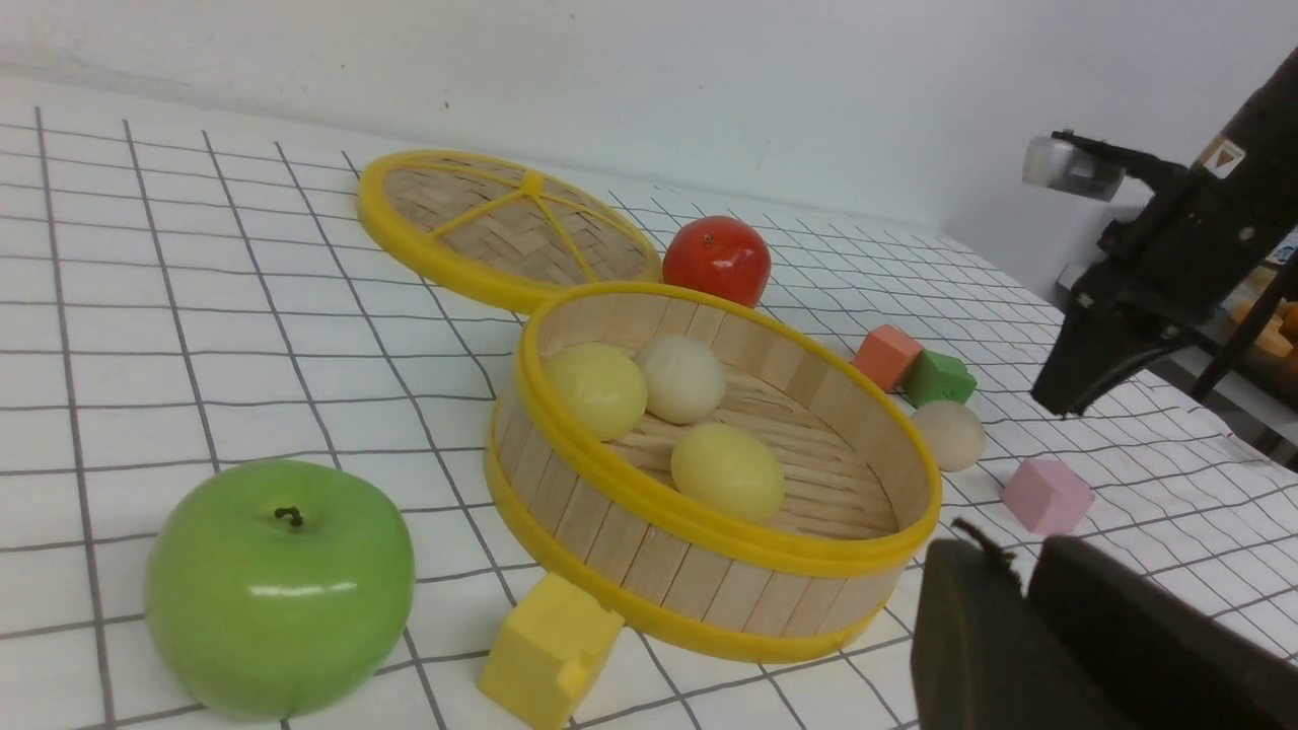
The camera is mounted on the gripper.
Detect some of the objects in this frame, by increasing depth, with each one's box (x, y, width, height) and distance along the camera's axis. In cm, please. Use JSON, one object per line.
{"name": "green apple", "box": [145, 460, 269, 259], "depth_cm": 26.2}
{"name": "yellow block", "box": [478, 574, 146, 156], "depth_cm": 31.4}
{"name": "round bamboo steamer basket", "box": [484, 282, 457, 380], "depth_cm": 47.9}
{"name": "pink block", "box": [1002, 458, 92, 77], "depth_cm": 57.4}
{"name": "round bamboo steamer basket", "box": [357, 150, 304, 163], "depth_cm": 60.6}
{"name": "red tomato", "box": [662, 216, 110, 91], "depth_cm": 63.1}
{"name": "green block", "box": [903, 350, 74, 58], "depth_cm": 66.8}
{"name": "orange block", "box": [853, 325, 70, 66], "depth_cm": 68.5}

